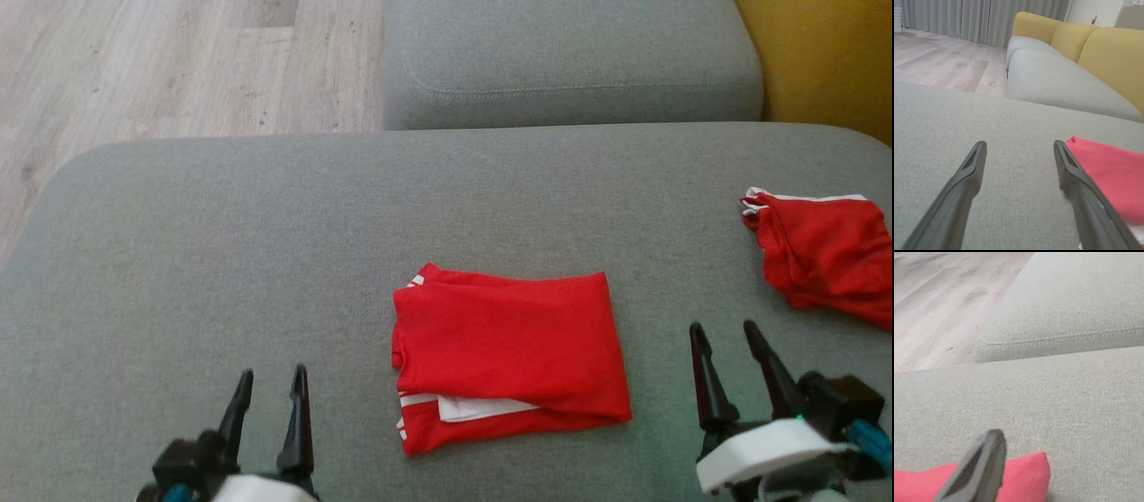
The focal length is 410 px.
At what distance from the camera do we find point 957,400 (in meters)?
0.406

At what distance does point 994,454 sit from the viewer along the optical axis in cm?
9.9

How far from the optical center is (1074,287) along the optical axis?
2.321ft

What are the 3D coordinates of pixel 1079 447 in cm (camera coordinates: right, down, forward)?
(4.4, 5.1, 29.1)

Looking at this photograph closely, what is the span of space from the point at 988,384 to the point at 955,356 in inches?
43.66

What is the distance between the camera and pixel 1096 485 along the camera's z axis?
0.840ft

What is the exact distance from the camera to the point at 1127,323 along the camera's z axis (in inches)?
23.25

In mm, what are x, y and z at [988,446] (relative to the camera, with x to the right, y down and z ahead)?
(-7, 17, 100)

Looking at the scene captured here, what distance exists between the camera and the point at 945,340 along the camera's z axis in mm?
1694

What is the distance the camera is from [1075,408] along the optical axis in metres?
0.339

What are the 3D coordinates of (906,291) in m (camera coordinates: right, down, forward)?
(-0.642, -0.496, 2.548)

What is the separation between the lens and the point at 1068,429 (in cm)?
31.4

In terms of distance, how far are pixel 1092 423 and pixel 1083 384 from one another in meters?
0.071

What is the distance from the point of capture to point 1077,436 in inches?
11.97
